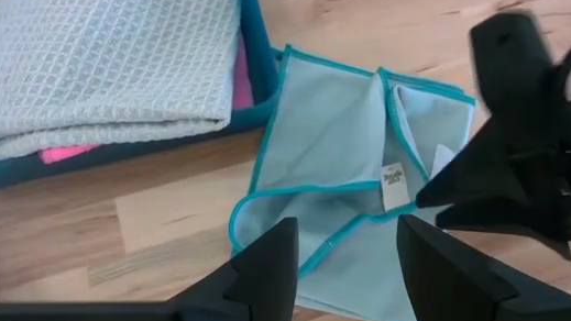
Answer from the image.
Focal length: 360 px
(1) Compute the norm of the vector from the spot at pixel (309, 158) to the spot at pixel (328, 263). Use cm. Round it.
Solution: roughly 8 cm
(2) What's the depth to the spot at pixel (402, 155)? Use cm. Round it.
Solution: I'd estimate 29 cm.
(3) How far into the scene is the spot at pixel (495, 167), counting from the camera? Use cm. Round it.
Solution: About 18 cm.
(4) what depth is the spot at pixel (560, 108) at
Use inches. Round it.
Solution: That's 5 in.
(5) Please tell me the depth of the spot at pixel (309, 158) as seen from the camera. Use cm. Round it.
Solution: 29 cm from the camera.
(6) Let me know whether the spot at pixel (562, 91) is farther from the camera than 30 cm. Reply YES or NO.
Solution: NO.
